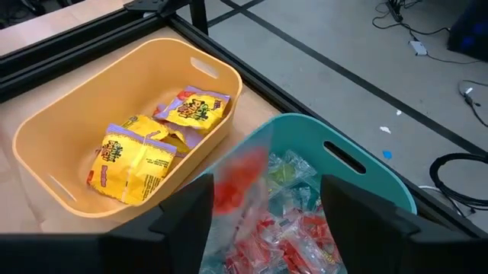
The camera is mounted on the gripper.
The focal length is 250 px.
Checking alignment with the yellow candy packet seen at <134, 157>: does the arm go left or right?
Left.
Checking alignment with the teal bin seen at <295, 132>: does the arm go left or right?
Right.
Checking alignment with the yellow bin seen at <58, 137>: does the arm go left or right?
Left.
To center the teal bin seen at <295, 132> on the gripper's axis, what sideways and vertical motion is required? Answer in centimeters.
Right by 4.1 centimeters, then down by 2.7 centimeters.
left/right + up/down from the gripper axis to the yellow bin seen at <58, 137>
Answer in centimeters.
Left by 20.7 centimeters, then down by 3.3 centimeters.
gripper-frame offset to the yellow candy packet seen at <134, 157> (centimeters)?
Left by 12.8 centimeters, then down by 5.5 centimeters, then forward by 14.4 centimeters.
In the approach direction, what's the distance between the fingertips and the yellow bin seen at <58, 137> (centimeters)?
Roughly 14.6 centimeters.
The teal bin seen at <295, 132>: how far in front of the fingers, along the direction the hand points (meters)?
Roughly 0.144 meters.
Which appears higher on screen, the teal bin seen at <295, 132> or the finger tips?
The teal bin seen at <295, 132>.
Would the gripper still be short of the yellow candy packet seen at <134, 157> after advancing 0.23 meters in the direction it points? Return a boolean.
False
